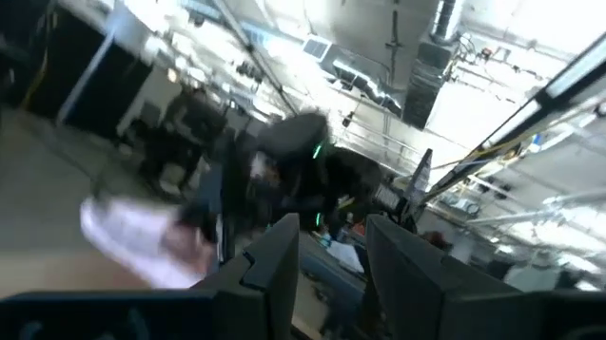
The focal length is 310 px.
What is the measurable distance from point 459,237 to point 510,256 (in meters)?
0.700

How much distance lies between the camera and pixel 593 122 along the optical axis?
10.778 feet

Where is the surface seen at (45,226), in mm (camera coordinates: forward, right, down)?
(2036, -1711, 376)

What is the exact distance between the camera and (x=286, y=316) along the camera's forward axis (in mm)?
78

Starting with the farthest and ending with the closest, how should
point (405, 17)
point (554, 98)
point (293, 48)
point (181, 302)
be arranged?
1. point (293, 48)
2. point (405, 17)
3. point (554, 98)
4. point (181, 302)

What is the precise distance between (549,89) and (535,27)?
2.901ft

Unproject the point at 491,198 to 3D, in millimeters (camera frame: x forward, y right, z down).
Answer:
(4605, 2856, 440)

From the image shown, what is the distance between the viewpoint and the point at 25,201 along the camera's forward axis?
2.165 meters

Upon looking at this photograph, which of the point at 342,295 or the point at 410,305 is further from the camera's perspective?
the point at 342,295

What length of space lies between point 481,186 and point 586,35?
263.6cm

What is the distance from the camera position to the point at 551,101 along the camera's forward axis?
6.822ft

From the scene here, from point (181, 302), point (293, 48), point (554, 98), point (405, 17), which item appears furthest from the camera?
point (293, 48)

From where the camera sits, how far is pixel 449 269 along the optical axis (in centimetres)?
6.5

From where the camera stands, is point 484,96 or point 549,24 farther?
point 484,96

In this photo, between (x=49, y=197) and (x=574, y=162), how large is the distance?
17.993ft

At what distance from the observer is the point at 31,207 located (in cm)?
214.7

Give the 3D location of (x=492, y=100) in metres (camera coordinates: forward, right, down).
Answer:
(3.517, 2.187, -0.808)

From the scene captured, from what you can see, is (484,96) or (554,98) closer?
(554,98)

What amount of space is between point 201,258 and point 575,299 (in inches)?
13.77

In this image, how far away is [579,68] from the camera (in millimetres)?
1802

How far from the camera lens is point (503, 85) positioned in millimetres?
3273

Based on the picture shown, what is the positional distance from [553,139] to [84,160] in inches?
213.68

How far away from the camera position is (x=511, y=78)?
3.187m
